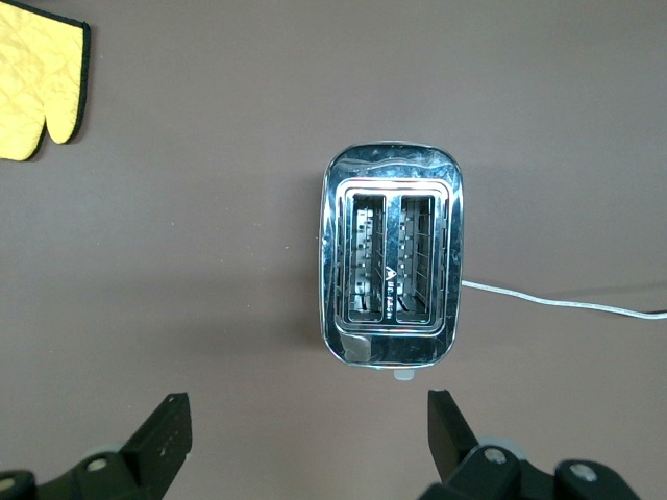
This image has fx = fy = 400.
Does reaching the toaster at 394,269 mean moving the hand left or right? right
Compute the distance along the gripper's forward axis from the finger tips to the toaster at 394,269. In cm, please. 28.0 cm
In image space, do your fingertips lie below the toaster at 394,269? yes
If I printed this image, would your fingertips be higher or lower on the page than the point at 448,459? higher
